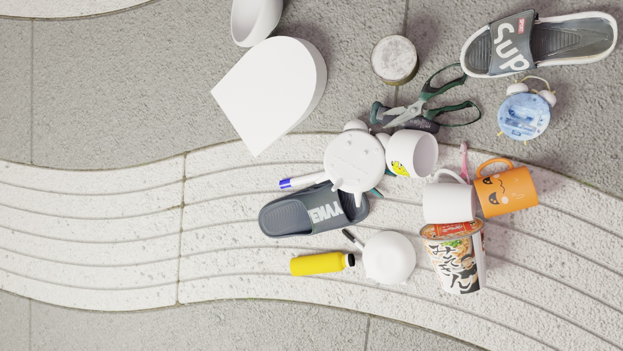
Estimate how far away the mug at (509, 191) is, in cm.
85.8
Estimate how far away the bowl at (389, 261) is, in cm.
94.0
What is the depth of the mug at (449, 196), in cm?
88.2
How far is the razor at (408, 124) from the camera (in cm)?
91.0
